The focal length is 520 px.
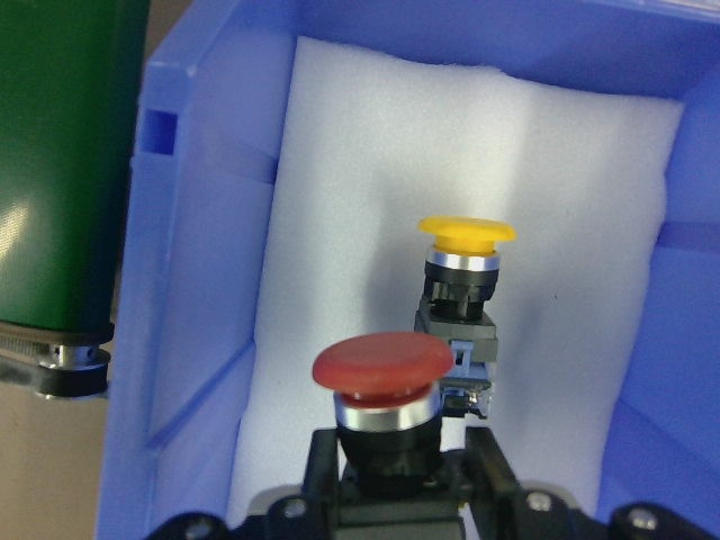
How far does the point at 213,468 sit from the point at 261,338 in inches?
2.35

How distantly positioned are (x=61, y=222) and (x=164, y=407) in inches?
3.84

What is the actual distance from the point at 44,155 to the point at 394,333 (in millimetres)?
146

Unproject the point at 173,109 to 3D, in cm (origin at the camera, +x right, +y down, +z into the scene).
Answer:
(-4.5, -3.8, 12.5)

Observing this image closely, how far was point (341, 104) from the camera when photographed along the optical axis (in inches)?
8.99

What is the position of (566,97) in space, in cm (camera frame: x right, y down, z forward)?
(8.9, -7.5, 22.8)

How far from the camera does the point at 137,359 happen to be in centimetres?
13.1

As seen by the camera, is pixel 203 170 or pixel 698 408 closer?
pixel 203 170

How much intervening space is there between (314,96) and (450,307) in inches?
4.28

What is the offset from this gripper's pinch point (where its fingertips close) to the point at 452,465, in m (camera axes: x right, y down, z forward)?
(0.014, -0.002, -0.011)

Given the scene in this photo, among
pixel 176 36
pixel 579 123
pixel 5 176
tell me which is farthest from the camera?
pixel 579 123

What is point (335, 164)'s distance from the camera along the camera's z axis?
0.758ft

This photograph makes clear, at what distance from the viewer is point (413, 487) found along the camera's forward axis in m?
0.14

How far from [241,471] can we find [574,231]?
18.9cm

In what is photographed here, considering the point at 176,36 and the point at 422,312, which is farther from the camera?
the point at 422,312

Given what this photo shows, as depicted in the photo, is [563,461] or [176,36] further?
[563,461]

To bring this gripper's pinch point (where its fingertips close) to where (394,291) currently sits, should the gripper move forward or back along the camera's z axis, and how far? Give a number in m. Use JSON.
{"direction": "forward", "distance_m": 0.077}

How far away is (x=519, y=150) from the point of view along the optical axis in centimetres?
23.0

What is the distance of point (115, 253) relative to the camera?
0.688 ft

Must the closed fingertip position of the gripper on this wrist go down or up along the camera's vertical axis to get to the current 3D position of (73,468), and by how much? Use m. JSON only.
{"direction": "down", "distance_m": 0.050}

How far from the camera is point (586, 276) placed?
0.24 m

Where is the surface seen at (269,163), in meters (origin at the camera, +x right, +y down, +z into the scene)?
(-0.038, -0.044, 0.216)

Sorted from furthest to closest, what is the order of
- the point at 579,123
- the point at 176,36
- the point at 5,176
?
1. the point at 579,123
2. the point at 5,176
3. the point at 176,36

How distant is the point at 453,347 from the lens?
198 mm

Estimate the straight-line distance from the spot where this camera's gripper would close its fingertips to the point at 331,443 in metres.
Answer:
0.03

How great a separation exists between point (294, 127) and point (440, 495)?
161 mm

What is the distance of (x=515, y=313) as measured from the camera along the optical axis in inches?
9.38
